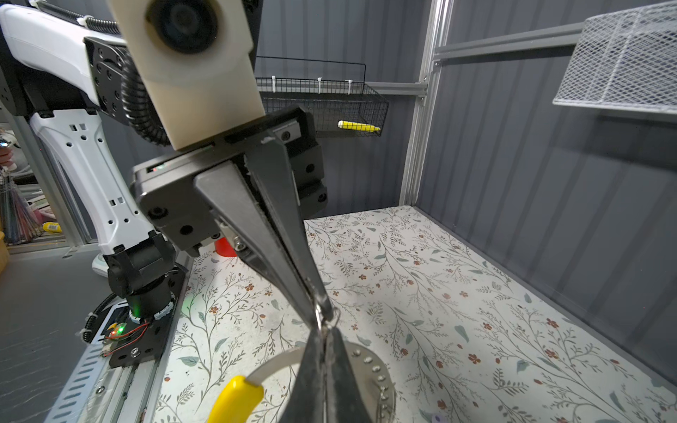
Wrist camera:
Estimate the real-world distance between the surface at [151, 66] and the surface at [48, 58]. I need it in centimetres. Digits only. 34
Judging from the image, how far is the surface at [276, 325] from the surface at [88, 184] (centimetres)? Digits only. 35
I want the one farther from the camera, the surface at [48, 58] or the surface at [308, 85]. surface at [308, 85]
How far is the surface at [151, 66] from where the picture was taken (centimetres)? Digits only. 8
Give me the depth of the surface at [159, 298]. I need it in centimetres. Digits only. 42
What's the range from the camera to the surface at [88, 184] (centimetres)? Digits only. 34
